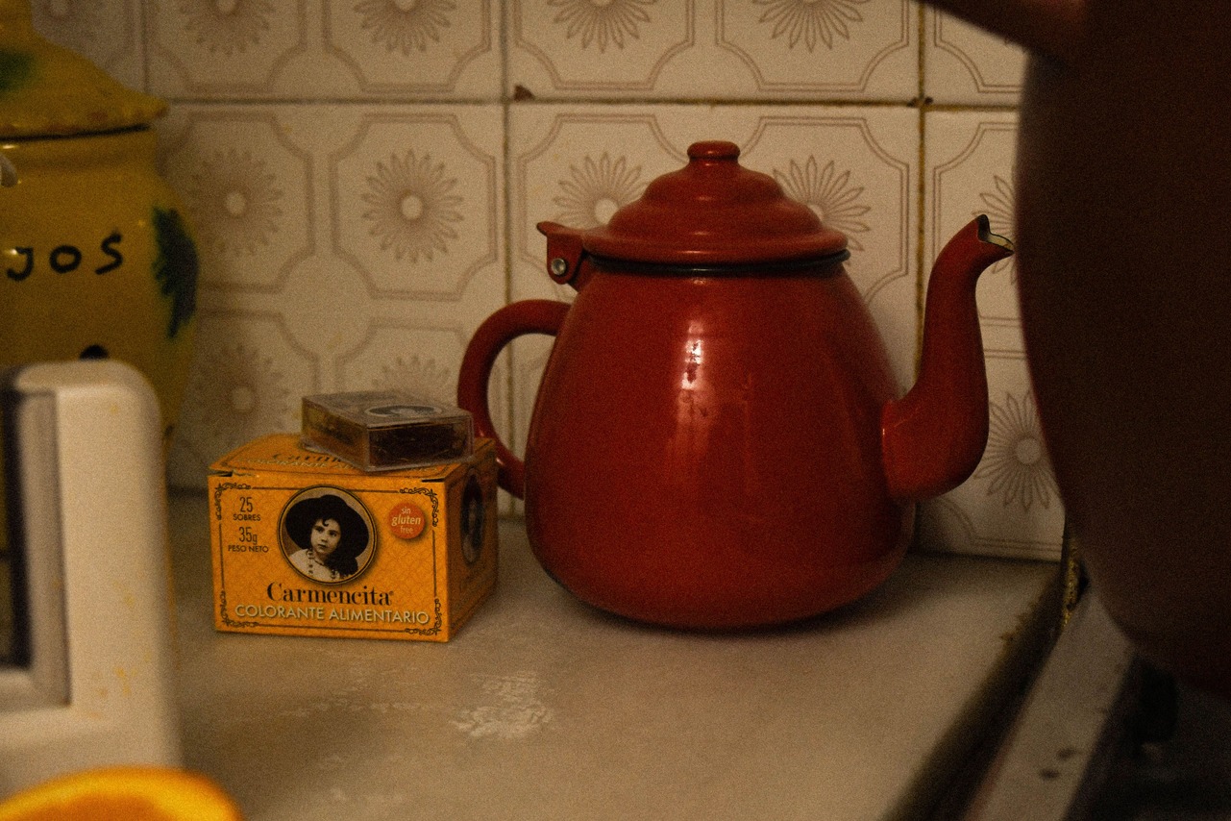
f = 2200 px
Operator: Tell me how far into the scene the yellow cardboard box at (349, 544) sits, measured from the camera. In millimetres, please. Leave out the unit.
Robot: 719
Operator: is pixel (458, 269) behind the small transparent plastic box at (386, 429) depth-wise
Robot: yep
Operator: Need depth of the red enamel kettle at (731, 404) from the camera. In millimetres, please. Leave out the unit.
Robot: 694
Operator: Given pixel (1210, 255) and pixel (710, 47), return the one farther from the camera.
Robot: pixel (710, 47)
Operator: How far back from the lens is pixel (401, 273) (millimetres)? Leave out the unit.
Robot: 870
